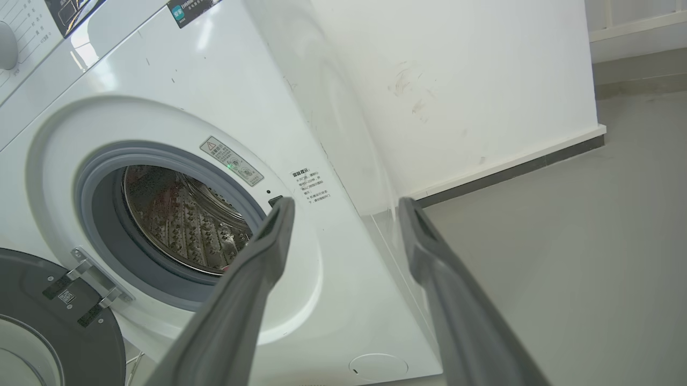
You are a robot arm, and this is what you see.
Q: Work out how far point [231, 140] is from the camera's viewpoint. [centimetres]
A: approx. 32.6 cm
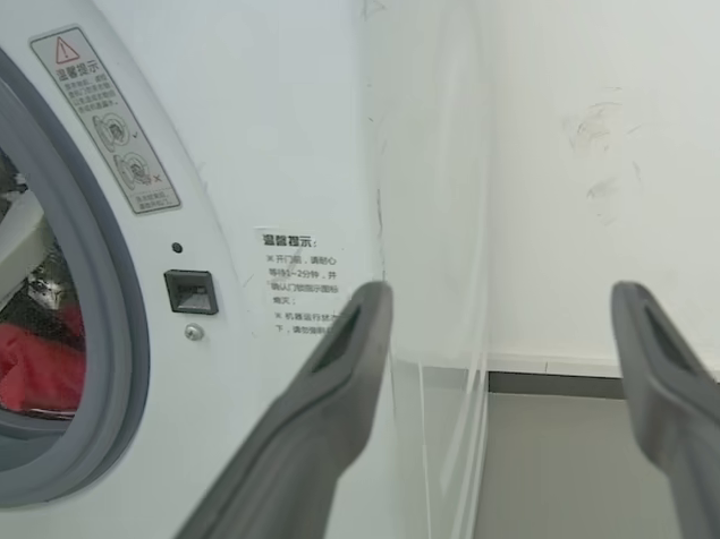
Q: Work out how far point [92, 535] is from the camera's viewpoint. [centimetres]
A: approx. 40.4 cm
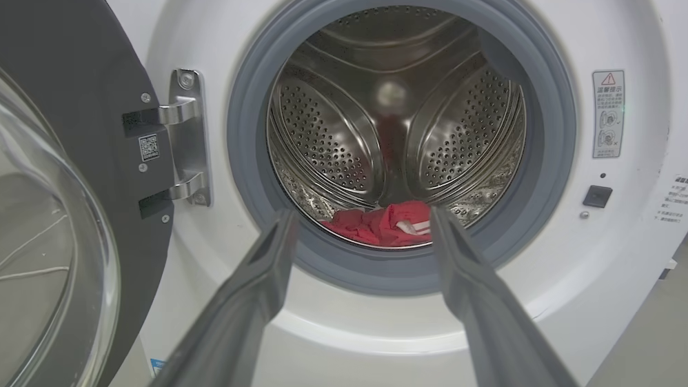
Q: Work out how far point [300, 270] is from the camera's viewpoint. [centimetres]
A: approx. 41.8 cm
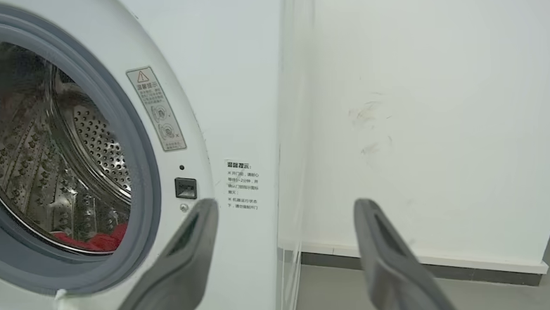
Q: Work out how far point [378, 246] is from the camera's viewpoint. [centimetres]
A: approx. 8.9 cm
